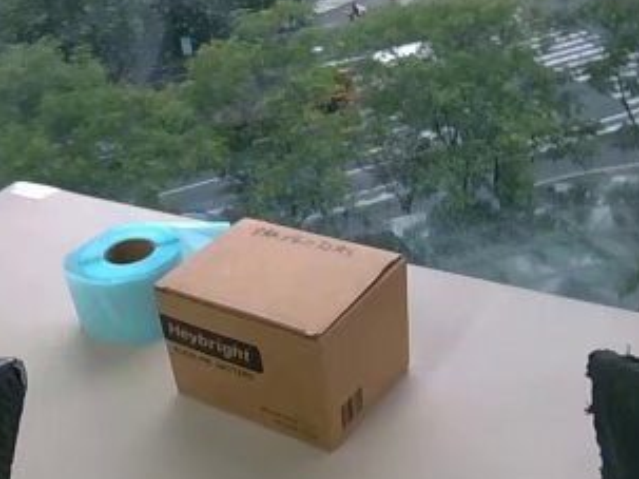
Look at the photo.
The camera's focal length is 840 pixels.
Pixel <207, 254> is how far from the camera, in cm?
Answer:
About 53.8 centimeters from the camera.
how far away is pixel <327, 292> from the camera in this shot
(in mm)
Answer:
484 millimeters, roughly.
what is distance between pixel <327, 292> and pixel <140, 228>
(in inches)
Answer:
Best guess: 8.4 inches.
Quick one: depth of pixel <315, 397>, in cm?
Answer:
47.3 centimeters, roughly.
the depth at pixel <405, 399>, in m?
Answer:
I'd estimate 0.524 meters.
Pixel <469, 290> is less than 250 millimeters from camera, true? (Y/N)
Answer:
N.
